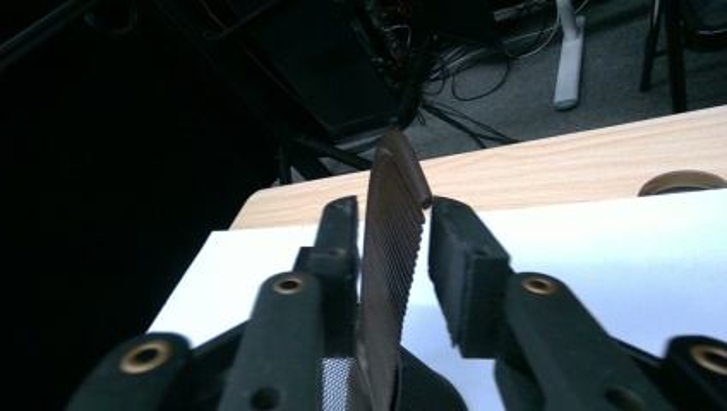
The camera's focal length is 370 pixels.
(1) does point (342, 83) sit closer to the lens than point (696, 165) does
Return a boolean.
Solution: False
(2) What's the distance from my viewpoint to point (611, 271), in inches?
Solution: 8.9
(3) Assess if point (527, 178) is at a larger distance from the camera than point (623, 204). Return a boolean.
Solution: True
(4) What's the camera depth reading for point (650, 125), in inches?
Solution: 11.8
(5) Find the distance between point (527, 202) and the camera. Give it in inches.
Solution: 12.5
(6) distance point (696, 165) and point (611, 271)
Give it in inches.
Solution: 4.5
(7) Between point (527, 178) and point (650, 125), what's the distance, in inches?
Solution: 4.0
